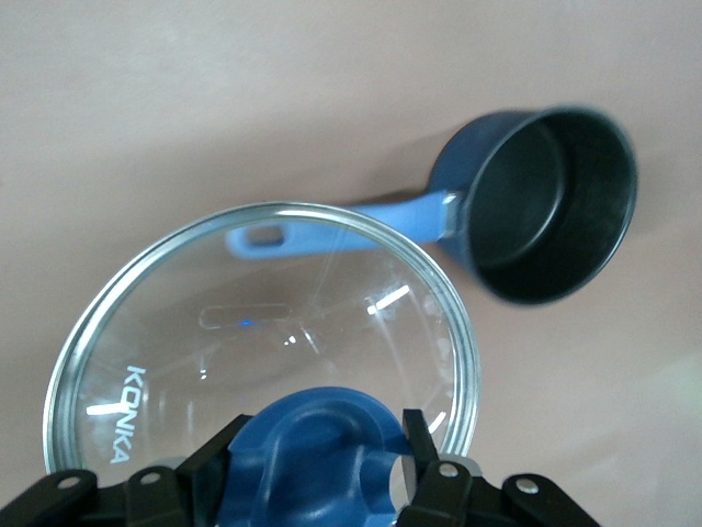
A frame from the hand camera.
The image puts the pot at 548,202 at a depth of 436 millimeters.
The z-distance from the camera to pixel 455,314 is 188 millimeters.
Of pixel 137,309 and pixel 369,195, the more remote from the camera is pixel 369,195.
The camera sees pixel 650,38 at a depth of 420 millimeters.
